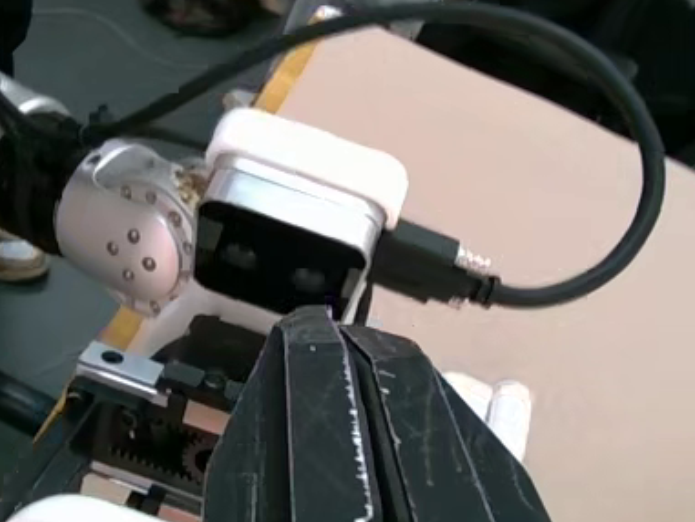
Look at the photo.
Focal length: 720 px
The surface at (64, 172) lies at roughly 27.6 centimetres from the camera.
Looking at the surface at (402, 513) and the surface at (117, 159), what sits nearer the lens is the surface at (402, 513).
A straight line from the surface at (402, 513) to the surface at (64, 172) would be 25.1 centimetres long.
Between the surface at (154, 396) and the surface at (13, 230), the one that comes first in depth is the surface at (154, 396).
The distance from the surface at (154, 396) to the surface at (117, 159) is 12.9 centimetres.
Measured in 3D, the distance from the surface at (59, 167) to the surface at (42, 168) is 0.8 centimetres.
In this image, the depth of the surface at (59, 167) is roughly 27.7 centimetres.
